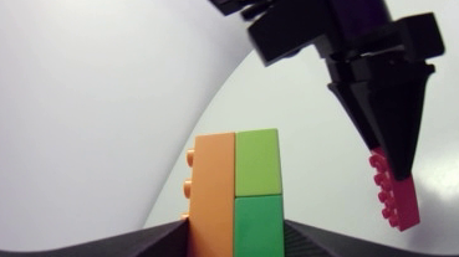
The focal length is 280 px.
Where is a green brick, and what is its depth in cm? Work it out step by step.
Location: (258, 164)
Edge pixels: (235, 164), (278, 161)
Apparent size = √((278 − 235)² + (164 − 161)²) = 43 px
Physical size ≈ 1.7 cm
Depth = focal length × physical size / apparent size = 280 × 1.7 / 43 = 11.1 cm
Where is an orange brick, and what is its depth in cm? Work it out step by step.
Location: (210, 159)
Edge pixels: (189, 204), (233, 204)
Apparent size = 233 − 189 = 44 px
Physical size ≈ 1.7 cm
Depth = focal length × physical size / apparent size = 280 × 1.7 / 44 = 10.8 cm
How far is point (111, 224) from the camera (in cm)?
64.7
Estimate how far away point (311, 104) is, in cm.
46.0
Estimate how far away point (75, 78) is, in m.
0.65
